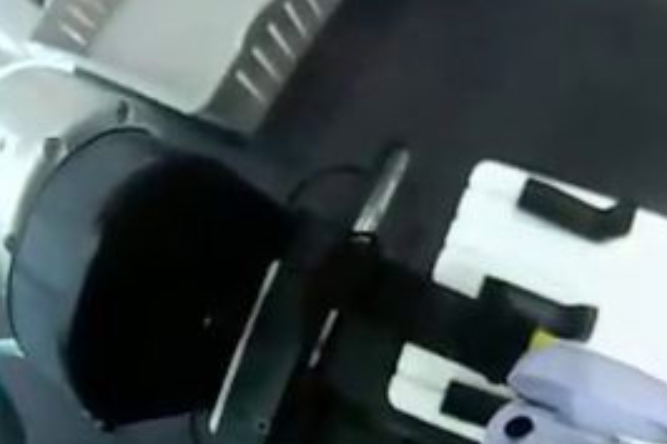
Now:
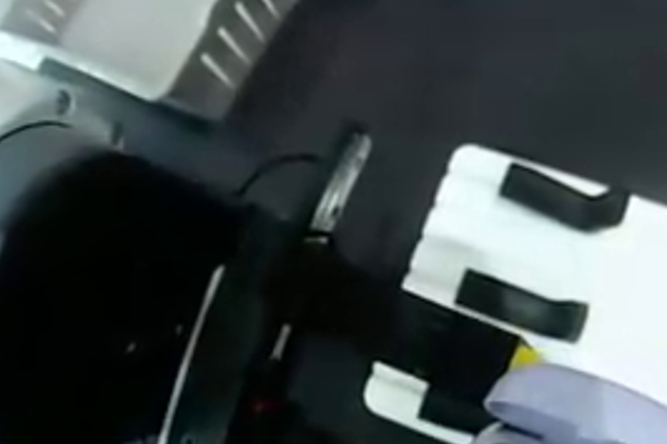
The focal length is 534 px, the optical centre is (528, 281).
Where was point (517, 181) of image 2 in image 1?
[533, 195]
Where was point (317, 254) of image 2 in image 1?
[361, 252]
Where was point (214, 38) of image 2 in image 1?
[248, 57]
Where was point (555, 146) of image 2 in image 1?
[571, 161]
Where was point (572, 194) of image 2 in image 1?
[584, 207]
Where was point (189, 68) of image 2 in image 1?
[225, 85]
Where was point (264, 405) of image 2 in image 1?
[309, 379]
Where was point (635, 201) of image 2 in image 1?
[642, 214]
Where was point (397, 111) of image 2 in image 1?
[421, 128]
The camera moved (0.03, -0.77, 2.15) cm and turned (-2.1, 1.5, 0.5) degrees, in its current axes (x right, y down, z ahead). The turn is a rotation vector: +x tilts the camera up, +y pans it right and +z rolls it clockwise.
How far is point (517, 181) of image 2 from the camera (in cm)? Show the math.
In image 1: (533, 195)
Lens distortion: small
Without the rotation = (533, 195) rotated by (2.1, -1.5, -0.5) degrees = (518, 175)
Disparity in y = 175 - 181 = -6 px, too small to triangulate
Depth by eye ≈ 26.4 cm
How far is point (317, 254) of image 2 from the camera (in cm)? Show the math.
In image 1: (361, 252)
Lens distortion: too large to triangulate
Depth by eye ≈ 12.4 cm
